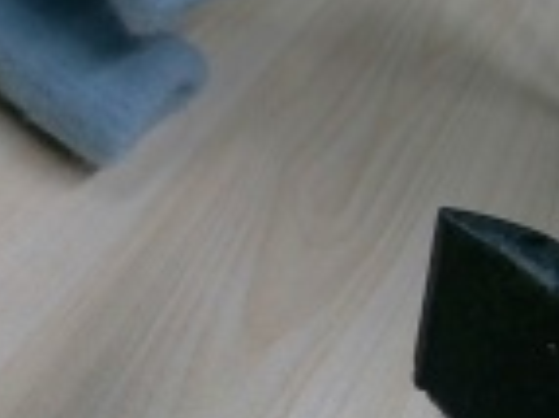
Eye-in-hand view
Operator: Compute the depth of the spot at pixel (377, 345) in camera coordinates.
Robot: 20.2 cm
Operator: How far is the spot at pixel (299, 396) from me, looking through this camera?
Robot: 18.0 cm
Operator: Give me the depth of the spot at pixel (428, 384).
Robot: 10.4 cm
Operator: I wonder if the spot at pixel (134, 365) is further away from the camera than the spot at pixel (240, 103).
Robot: No
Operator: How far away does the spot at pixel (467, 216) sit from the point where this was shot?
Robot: 10.0 cm
